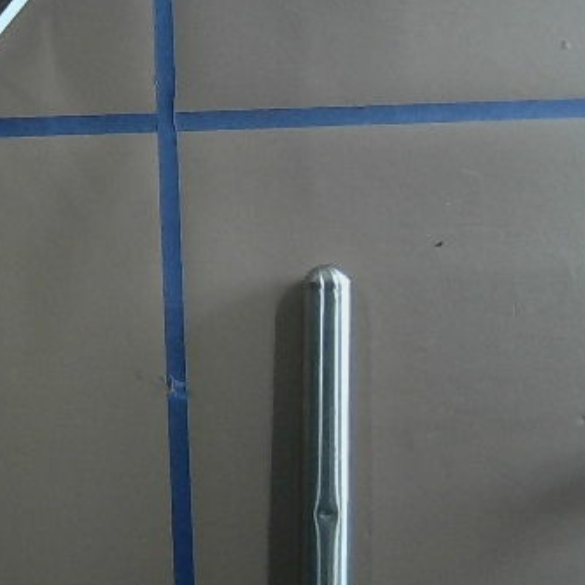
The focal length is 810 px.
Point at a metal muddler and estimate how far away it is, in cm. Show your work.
Position in the image: (324, 521)
Opposite edges: (303, 459), (349, 459)
Size in the image = 349 - 303 = 46 px
True size ≈ 2.2 cm
Depth = focal length * true size / size in the image = 810 * 2.2 / 46 = 38.7 cm
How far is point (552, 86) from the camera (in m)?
0.416
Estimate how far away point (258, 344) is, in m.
0.409
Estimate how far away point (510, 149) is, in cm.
41.5
